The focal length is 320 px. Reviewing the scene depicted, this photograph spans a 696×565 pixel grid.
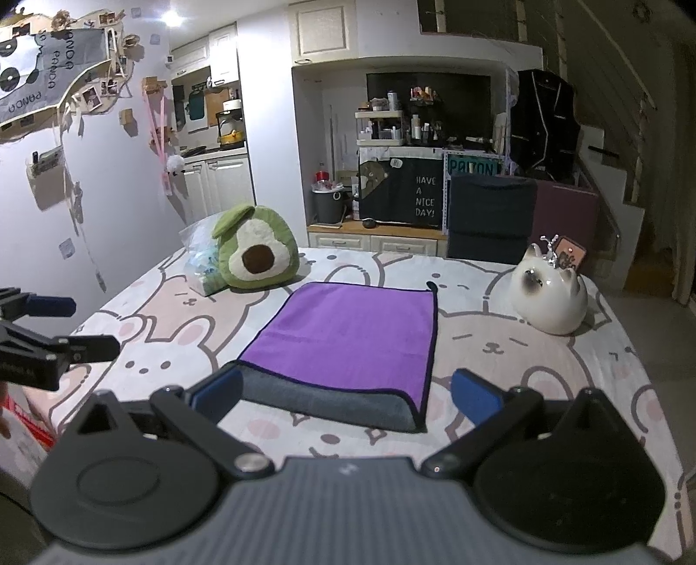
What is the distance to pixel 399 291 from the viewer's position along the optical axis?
655 millimetres

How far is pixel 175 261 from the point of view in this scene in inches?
34.51

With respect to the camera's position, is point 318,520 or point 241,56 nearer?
point 318,520

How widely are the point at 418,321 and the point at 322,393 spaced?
229 millimetres

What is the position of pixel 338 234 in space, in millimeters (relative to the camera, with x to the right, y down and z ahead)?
(-71, -465, 2465)

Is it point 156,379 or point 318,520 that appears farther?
point 156,379

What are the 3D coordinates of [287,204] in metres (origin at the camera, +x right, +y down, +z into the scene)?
(-0.474, -0.720, 2.455)

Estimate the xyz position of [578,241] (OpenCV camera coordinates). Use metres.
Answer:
(1.505, -0.350, 1.704)

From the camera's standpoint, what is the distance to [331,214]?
2.488 metres

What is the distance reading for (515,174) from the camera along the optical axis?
5.943 ft

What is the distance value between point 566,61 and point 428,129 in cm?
115.0

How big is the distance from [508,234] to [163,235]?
1.504 metres

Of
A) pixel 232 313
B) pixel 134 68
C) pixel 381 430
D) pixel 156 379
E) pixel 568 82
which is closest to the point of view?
pixel 381 430

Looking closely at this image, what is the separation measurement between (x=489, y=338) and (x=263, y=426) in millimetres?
389

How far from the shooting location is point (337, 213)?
249.2 cm

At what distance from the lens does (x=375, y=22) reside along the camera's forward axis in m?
1.524

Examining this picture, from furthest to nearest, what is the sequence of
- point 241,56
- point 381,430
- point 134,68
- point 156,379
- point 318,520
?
1. point 241,56
2. point 134,68
3. point 156,379
4. point 381,430
5. point 318,520

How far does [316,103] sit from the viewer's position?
2.278 m

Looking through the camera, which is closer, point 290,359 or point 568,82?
point 290,359

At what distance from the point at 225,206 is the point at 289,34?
5.141ft

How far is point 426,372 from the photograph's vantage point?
0.460 metres

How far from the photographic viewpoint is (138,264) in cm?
110.8

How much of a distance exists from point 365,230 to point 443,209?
0.611 meters
